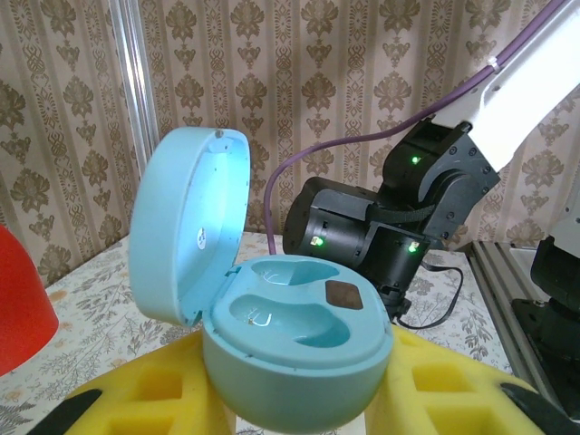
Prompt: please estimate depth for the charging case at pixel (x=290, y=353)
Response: 58 mm

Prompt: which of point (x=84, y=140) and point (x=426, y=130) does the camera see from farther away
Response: Point (x=84, y=140)

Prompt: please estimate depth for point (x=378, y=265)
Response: 306 mm

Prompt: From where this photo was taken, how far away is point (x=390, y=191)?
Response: 322 mm

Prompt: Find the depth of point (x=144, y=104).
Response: 778 mm

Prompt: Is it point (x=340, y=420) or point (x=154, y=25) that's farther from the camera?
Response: Point (x=154, y=25)

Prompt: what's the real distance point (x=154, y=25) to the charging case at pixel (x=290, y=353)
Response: 835 mm

